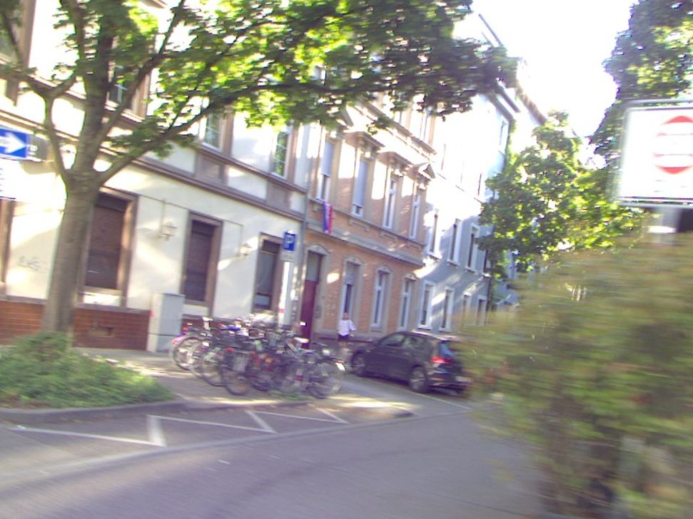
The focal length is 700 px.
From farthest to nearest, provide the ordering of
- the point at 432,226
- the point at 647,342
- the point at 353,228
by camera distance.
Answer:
1. the point at 432,226
2. the point at 353,228
3. the point at 647,342

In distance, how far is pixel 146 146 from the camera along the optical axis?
10.4 meters

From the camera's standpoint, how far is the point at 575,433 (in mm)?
4348

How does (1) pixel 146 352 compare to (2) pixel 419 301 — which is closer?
(1) pixel 146 352

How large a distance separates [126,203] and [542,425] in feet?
43.3

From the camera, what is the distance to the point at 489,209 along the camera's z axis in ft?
106

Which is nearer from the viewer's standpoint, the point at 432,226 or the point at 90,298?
the point at 90,298

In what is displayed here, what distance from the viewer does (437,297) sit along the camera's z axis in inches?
1281

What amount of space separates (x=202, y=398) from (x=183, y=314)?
6.98 m

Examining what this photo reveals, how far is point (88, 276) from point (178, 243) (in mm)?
2730

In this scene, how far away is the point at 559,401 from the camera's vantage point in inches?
172

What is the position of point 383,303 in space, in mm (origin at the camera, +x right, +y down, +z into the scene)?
(1451, 1698, 28024)

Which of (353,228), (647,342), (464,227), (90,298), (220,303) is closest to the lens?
(647,342)

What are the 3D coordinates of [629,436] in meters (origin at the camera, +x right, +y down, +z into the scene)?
(1.59, 0.96, 3.93)

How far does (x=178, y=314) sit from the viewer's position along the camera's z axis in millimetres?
16871

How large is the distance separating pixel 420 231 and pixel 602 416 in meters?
26.4

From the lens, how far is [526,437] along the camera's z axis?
4.43 meters

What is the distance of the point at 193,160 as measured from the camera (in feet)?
57.9

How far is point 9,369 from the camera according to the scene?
28.1 feet

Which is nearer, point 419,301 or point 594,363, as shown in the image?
point 594,363

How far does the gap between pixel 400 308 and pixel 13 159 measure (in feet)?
73.2

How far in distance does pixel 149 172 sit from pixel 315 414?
7.91m

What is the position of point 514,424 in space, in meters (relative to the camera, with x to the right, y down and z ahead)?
(1.12, 1.07, 4.68)
